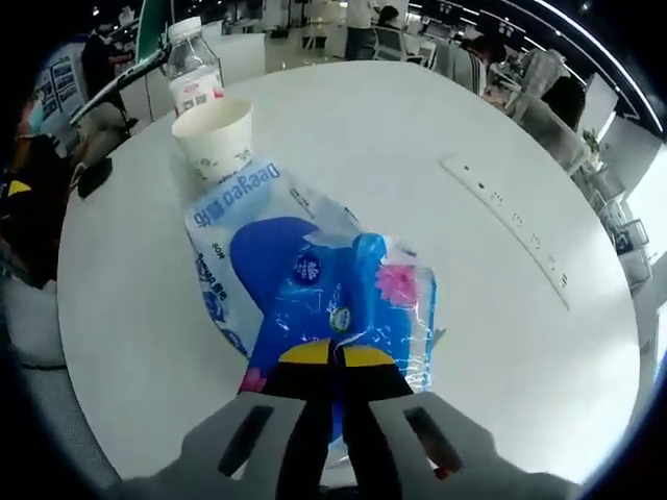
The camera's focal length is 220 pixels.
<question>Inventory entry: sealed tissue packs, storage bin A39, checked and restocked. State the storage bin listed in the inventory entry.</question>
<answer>Bin A39</answer>
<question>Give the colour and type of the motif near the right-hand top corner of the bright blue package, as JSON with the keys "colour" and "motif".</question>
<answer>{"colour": "pink", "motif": "flower"}</answer>
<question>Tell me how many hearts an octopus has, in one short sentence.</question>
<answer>An octopus has three hearts.</answer>
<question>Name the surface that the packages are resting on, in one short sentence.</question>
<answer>They are resting on a smooth white tabletop.</answer>
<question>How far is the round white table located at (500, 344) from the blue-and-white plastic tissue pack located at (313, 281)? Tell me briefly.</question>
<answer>Roughly 17.7 centimetres in a straight line.</answer>
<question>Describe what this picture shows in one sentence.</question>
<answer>A gripper with yellow-tipped jaws is over blue plastic packages on a table, with a paper cup, a clear bottle and a long white strip nearby and people in the background.</answer>
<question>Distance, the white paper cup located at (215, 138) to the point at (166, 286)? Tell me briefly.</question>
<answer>Just about 12.8 centimetres.</answer>
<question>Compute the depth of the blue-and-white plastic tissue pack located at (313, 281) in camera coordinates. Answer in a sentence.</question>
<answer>It's roughly 13.0 centimetres from the lens.</answer>
